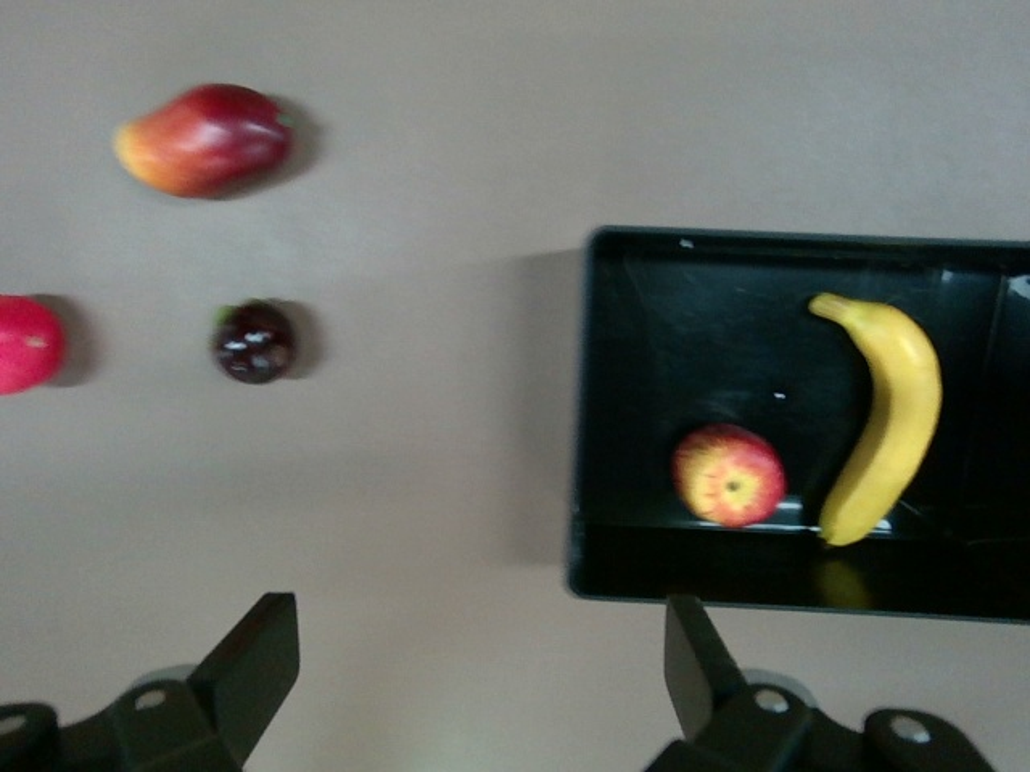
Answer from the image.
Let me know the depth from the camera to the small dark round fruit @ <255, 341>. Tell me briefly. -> I'd estimate 0.441 metres.
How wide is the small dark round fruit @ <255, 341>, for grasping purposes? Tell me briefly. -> Around 0.056 metres across.
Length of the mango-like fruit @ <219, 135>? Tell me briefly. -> I'd put the mango-like fruit @ <219, 135> at 0.113 metres.
